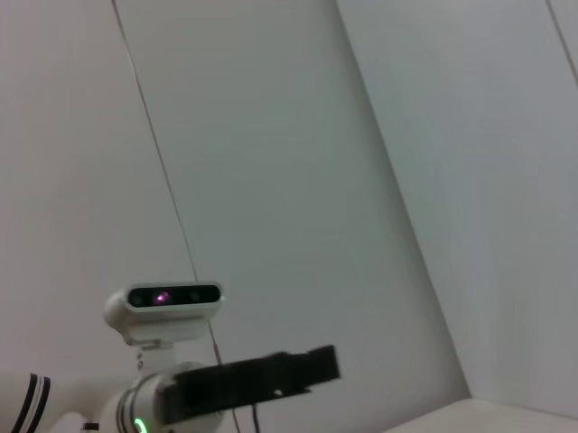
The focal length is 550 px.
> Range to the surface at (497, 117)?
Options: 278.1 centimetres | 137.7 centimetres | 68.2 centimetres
68.2 centimetres
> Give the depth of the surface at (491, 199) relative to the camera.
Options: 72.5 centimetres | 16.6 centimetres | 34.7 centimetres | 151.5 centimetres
72.5 centimetres
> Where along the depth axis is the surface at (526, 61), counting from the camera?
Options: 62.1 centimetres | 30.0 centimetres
62.1 centimetres
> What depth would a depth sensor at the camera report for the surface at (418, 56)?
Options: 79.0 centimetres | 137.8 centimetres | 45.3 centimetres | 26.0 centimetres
79.0 centimetres
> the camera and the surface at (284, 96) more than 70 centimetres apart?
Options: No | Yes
Yes
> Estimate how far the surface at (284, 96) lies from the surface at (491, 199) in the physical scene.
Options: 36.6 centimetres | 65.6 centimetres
36.6 centimetres
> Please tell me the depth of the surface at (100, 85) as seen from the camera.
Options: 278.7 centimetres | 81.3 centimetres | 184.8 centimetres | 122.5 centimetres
81.3 centimetres
